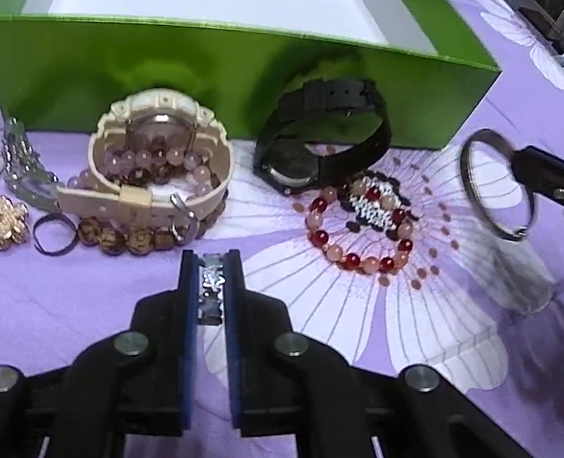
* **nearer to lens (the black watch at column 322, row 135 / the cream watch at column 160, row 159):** The cream watch.
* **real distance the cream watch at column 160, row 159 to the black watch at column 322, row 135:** 9.5cm.
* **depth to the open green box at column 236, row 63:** 17.7cm.
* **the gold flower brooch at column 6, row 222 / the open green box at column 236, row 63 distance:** 12.5cm.
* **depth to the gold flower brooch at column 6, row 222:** 15.2cm.
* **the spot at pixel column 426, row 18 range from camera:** 27.0cm.
